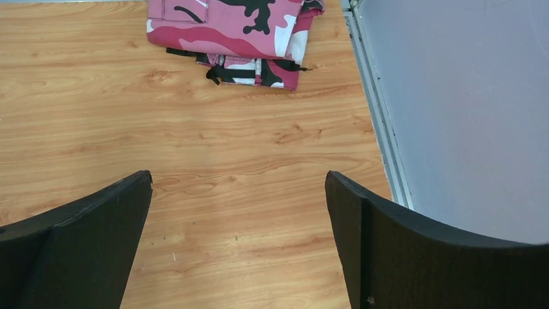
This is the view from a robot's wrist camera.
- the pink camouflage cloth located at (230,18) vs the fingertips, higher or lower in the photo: higher
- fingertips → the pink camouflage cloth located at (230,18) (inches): 15
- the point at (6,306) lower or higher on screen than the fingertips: lower
